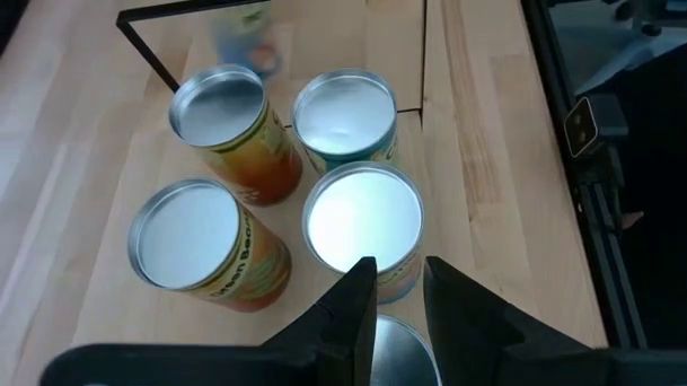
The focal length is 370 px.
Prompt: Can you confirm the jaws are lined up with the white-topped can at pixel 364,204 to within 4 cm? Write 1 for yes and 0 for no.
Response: 1

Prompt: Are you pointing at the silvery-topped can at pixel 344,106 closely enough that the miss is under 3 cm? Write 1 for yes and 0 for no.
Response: 0

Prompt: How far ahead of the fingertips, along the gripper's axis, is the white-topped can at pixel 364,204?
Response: about 10.0 cm

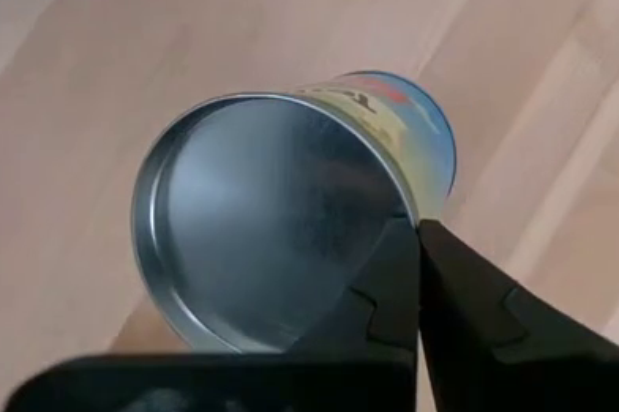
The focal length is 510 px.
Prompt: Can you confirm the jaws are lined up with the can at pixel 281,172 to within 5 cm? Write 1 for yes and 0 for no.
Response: 1

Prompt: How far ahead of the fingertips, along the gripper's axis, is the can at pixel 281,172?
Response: about 1.1 cm

